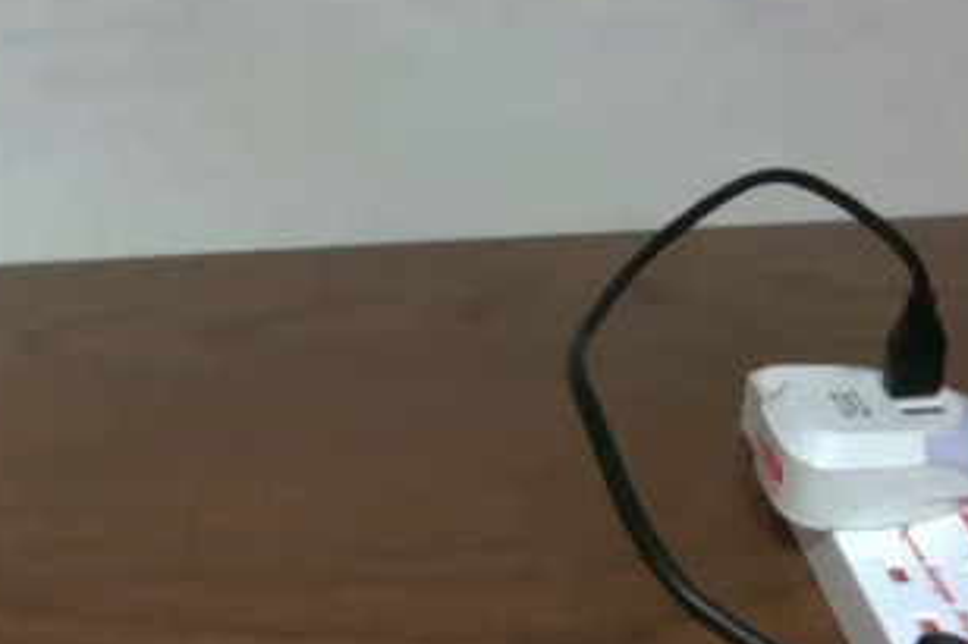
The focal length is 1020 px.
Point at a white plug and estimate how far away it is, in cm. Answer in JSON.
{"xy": [875, 460], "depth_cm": 31.3}
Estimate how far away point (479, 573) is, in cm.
35.8
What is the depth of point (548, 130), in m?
0.58
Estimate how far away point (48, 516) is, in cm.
40.7
